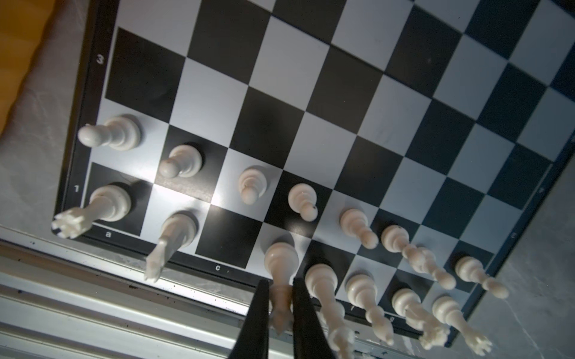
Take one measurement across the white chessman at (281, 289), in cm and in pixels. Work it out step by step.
Real size ≈ 4.1 cm
Opposite edges: (281, 242), (281, 332)
Apparent size = 332 - 242 = 90 px
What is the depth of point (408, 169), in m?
0.12
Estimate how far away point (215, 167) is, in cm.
11.1
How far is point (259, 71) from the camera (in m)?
0.10
